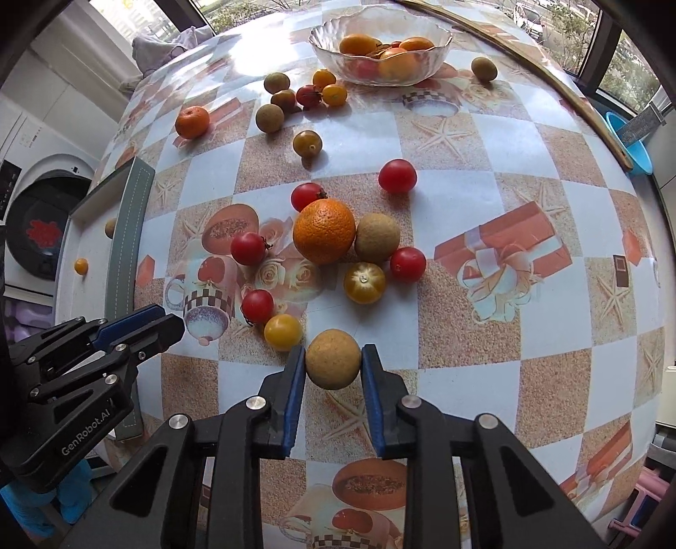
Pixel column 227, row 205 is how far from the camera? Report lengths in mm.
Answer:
Somewhere near 188mm.
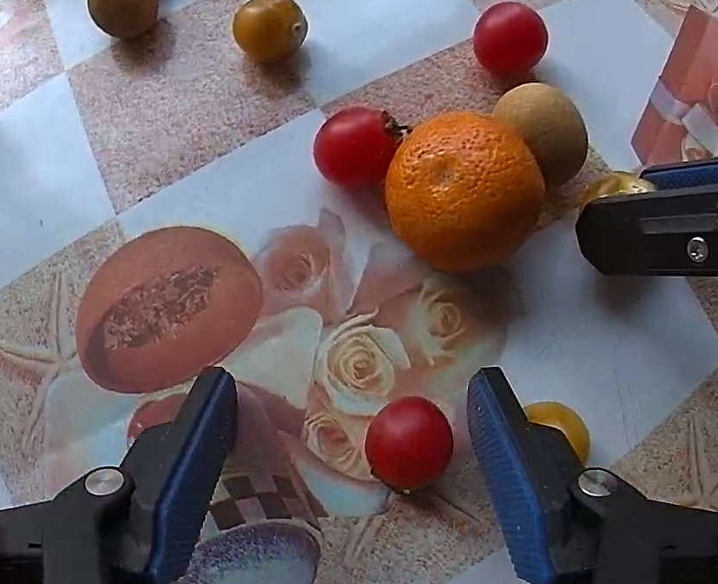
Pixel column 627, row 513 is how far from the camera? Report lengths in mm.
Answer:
Somewhere near 70mm.
